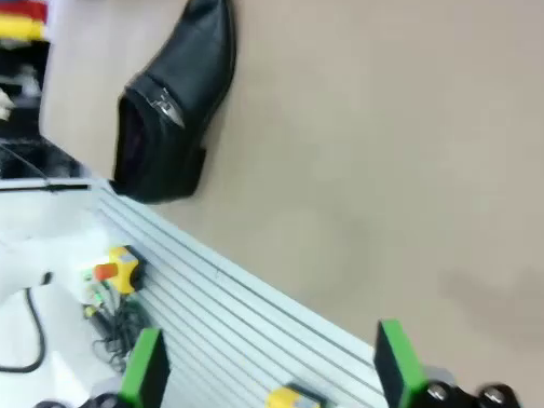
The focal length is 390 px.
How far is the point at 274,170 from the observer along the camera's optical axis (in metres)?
0.398

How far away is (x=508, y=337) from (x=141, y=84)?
0.424 meters

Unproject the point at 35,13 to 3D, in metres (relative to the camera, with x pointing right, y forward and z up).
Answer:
(-1.130, 1.489, 0.933)

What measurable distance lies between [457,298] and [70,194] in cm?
119.3

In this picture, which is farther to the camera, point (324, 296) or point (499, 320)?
point (324, 296)

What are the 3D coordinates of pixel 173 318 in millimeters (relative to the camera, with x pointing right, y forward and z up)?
(-205, 772, -237)

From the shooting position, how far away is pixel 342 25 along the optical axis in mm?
337

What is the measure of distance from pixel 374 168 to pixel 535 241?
0.148 meters

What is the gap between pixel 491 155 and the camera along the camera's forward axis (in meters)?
0.264

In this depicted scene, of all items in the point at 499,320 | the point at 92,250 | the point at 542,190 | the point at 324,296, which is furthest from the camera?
the point at 92,250

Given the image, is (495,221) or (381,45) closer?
(495,221)

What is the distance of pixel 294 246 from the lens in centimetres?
38.7

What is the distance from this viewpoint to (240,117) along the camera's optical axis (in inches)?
16.71

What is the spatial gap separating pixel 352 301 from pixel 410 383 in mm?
254

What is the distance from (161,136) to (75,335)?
1008 millimetres

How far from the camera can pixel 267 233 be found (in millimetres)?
410

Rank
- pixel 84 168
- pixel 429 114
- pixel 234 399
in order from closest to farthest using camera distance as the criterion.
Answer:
pixel 429 114
pixel 234 399
pixel 84 168

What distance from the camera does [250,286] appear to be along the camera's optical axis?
2.029ft

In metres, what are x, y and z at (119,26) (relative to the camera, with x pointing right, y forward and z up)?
(-0.259, 0.591, 0.307)

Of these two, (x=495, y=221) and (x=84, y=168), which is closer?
(x=495, y=221)

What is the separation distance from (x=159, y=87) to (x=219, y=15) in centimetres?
10.7

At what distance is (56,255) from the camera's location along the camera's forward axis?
31.32 inches

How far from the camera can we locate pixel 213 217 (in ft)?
1.514
